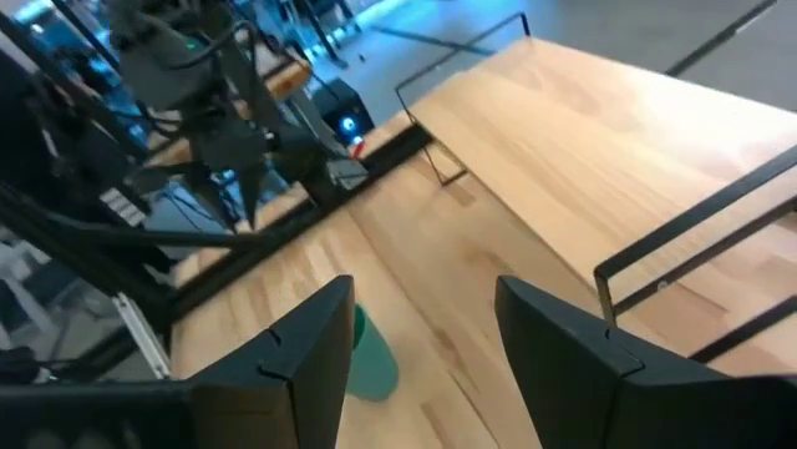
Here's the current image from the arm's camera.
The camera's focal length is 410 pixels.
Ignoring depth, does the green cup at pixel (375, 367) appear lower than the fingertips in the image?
Yes.
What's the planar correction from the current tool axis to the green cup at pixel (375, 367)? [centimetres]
The in-plane displacement from the gripper axis to the green cup at pixel (375, 367) amounts to 3.3 cm to the left and 22.2 cm down.
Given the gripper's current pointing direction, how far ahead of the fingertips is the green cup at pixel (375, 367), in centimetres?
The green cup at pixel (375, 367) is 23.4 cm ahead.
